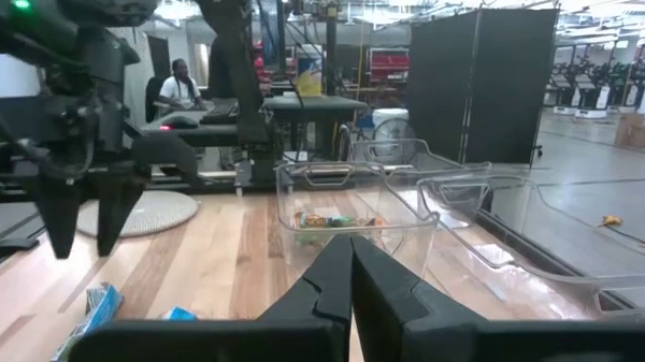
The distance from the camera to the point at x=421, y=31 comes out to 376.0cm.
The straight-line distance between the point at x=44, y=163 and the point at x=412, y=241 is 36.7cm.
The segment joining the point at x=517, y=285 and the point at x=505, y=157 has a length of 379.9cm.
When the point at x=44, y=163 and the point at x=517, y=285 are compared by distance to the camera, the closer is the point at x=44, y=163.
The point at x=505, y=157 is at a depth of 378.7cm.
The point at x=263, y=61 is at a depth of 117.5cm.
